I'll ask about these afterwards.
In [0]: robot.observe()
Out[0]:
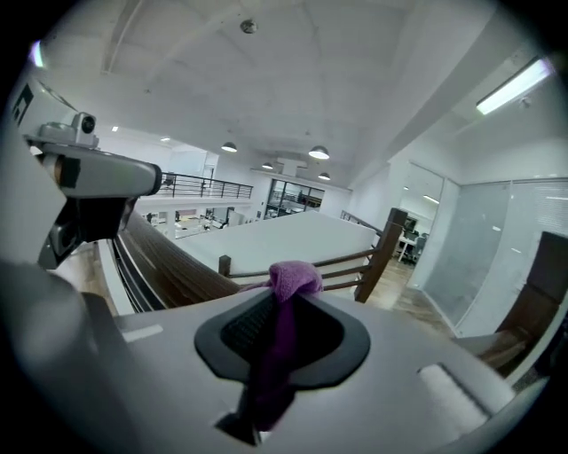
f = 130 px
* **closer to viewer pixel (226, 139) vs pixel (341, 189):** pixel (226, 139)
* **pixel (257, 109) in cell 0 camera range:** 11 feet
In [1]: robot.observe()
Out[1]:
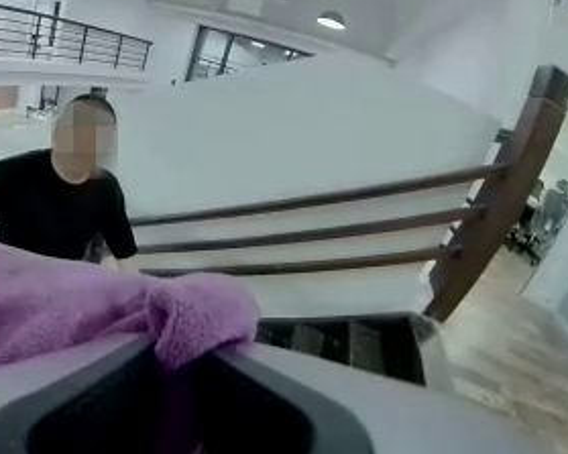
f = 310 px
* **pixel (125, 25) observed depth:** 18 feet
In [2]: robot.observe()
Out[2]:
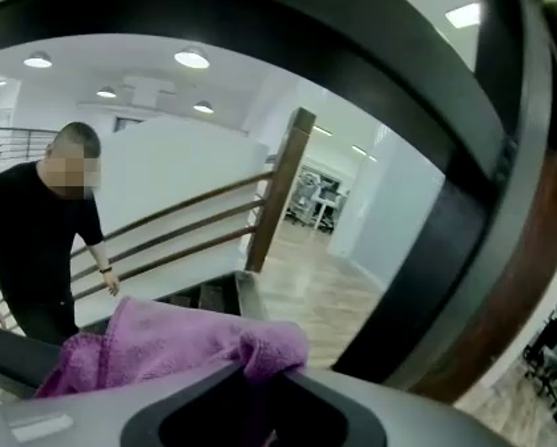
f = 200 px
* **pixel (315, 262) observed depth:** 8 feet
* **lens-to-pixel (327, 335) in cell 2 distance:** 4 feet
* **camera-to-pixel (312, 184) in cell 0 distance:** 23 feet
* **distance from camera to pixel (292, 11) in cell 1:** 19 feet
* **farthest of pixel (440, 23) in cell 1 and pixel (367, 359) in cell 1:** pixel (440, 23) in cell 1
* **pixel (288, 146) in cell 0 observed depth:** 18 feet
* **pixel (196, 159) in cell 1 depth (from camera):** 5 feet
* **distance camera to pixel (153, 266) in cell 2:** 4 feet
